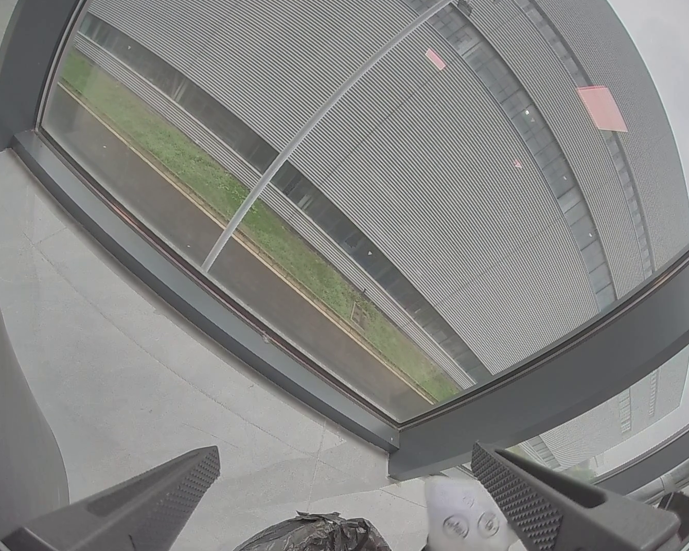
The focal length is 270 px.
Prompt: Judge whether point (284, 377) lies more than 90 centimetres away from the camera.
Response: Nope.

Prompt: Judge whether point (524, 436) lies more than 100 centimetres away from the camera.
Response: Nope.

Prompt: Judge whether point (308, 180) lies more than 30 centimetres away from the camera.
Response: Yep.

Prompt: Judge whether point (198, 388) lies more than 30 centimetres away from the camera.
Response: Yep.

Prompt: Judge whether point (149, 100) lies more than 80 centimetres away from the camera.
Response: Nope.

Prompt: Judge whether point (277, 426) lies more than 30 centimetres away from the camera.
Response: Yep.

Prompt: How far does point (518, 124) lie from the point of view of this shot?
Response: 37.1 centimetres.

